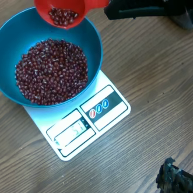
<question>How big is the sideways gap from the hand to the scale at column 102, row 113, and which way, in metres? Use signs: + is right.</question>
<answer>0.055</answer>
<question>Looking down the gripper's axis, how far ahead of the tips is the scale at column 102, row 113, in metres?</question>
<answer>0.221</answer>
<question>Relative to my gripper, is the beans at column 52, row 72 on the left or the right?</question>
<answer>left</answer>
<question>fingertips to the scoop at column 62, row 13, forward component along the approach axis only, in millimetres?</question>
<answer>195</answer>
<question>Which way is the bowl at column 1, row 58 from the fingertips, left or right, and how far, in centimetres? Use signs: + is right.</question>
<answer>-11.2</answer>
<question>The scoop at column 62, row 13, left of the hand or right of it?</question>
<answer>left</answer>
